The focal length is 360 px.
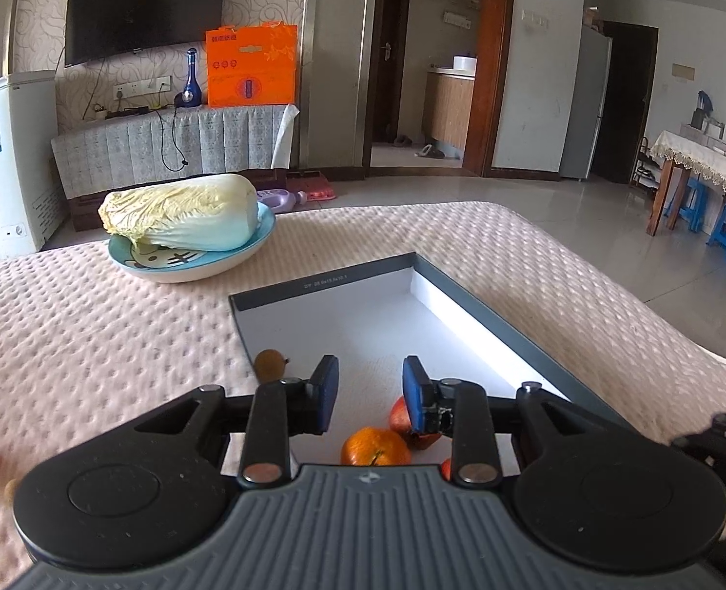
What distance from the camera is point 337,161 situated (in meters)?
2.09

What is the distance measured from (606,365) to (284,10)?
83.63 inches

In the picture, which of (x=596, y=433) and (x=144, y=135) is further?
(x=144, y=135)

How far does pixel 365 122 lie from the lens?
201.0 centimetres

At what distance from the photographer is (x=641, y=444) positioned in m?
0.06

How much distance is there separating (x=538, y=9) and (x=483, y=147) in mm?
1230

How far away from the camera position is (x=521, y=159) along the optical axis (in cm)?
256.4

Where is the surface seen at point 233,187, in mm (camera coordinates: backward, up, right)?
(-357, 113, -137)

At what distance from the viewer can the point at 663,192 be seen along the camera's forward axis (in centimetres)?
175.6

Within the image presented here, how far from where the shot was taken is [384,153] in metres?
2.87

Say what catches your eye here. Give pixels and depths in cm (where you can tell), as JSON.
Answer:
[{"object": "small brown fruit", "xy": [270, 363], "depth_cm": 24.8}, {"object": "red apple", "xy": [398, 415]}, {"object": "glazed plate", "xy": [197, 269], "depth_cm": 31.8}]

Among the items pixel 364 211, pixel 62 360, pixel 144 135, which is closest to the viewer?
pixel 62 360

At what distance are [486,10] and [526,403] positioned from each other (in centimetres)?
286.8

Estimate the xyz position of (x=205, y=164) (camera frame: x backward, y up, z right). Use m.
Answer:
(-1.488, 0.593, -0.727)

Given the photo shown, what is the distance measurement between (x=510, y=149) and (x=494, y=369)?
2699 mm

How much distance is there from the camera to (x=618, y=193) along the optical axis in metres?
2.91

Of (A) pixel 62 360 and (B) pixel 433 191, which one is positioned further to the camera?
(B) pixel 433 191

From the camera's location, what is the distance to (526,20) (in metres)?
1.85
